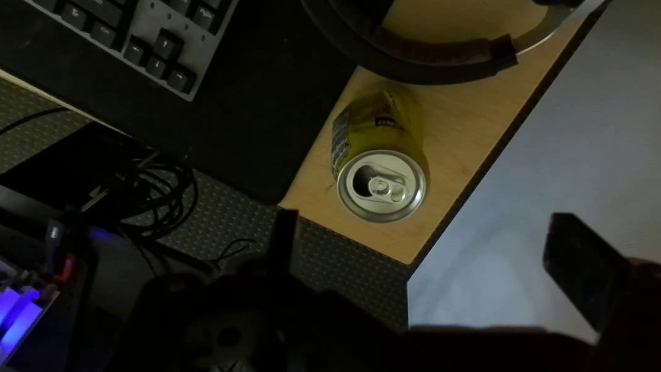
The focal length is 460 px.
- the yellow-green soda can located at 382,161 depth estimate: 27.3 cm
- the spot at pixel 287,60 depth estimate: 36.8 cm
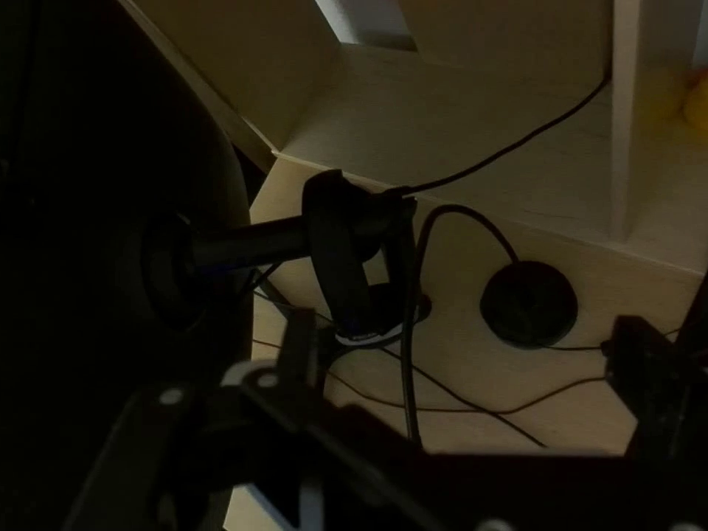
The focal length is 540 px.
- the black gooseneck desk lamp located at 529,304 depth estimate: 71.0 cm
- the large curved monitor located at 78,185 depth estimate: 47.2 cm
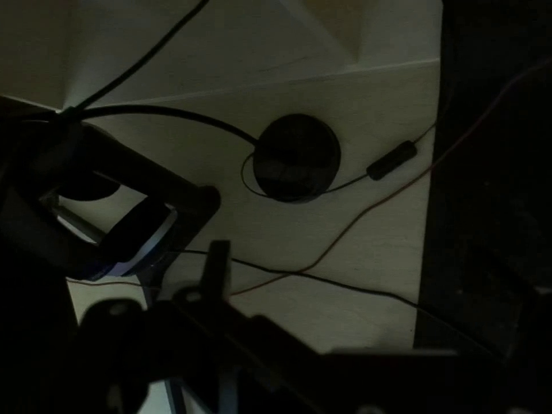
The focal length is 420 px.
- the headphones located at 140,230 depth estimate: 46.8 cm
- the spot at pixel 315,323 depth estimate: 53.5 cm
